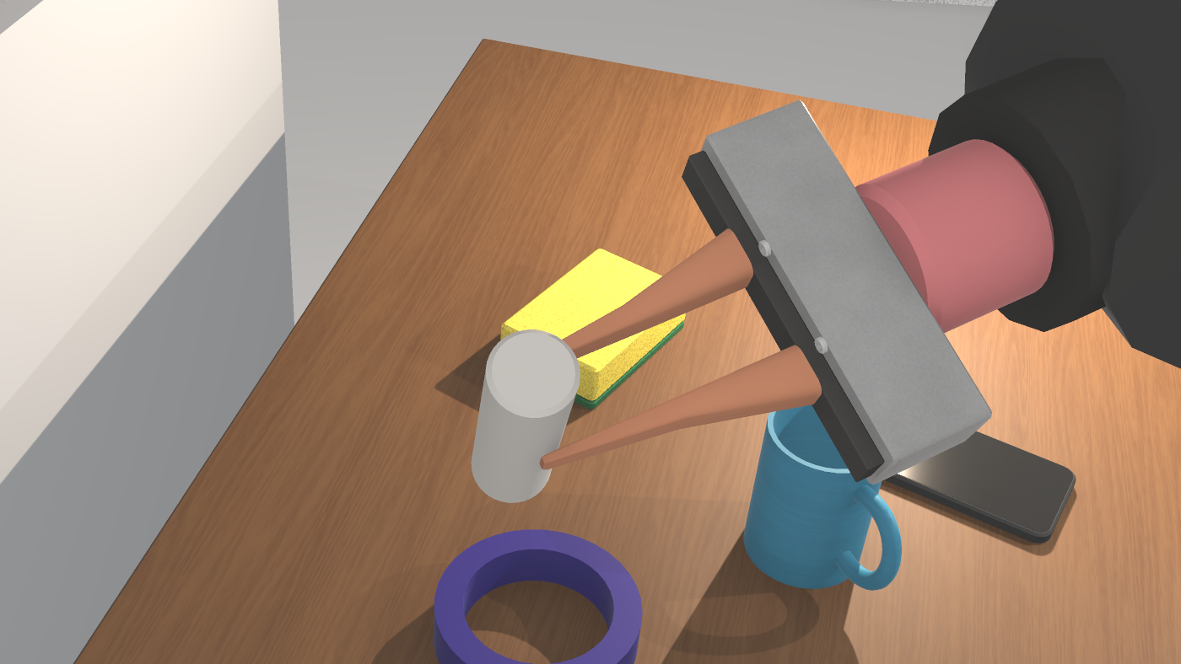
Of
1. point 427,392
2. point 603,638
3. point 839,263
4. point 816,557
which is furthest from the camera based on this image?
point 427,392

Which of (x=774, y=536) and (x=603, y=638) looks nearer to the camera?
(x=603, y=638)

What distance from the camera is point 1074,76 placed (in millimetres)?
450

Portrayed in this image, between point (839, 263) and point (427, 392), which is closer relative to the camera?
point (839, 263)

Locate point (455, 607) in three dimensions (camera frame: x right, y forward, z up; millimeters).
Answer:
(-67, 738, -137)

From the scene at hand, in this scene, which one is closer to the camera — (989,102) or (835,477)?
(989,102)

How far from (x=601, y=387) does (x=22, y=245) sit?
396 millimetres

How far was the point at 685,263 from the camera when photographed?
1.436 feet

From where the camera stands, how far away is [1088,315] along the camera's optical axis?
102.4 centimetres

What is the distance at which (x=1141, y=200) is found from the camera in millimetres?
423

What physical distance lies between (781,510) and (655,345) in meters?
0.198

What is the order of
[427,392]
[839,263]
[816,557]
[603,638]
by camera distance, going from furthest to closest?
[427,392] → [816,557] → [603,638] → [839,263]

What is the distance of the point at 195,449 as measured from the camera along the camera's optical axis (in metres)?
1.339

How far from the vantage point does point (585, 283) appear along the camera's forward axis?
0.950m

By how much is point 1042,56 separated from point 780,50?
9.778 feet

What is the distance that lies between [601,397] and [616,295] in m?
0.075

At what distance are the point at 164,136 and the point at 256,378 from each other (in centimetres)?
36.9

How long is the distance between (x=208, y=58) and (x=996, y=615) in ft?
2.493

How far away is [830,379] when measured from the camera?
429mm

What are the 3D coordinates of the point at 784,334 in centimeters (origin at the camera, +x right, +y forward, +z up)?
(5.7, 43.7, -0.1)

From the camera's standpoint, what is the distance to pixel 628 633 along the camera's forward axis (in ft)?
2.408

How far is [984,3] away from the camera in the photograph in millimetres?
3673

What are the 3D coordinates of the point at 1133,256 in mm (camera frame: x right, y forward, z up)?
(160, 436, 22)
